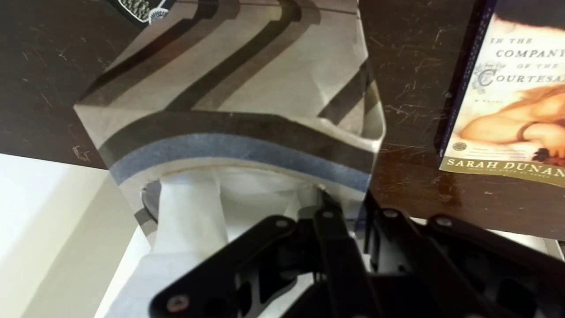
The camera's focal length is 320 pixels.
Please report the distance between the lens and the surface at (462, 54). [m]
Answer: 0.282 m.
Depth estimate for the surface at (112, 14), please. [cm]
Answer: 30.4 cm.
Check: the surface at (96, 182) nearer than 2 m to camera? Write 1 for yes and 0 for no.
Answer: 1
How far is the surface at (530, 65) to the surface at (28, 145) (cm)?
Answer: 62.7 cm.
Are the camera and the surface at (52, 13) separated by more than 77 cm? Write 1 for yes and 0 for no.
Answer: 0
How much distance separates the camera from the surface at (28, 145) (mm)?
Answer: 488 mm.
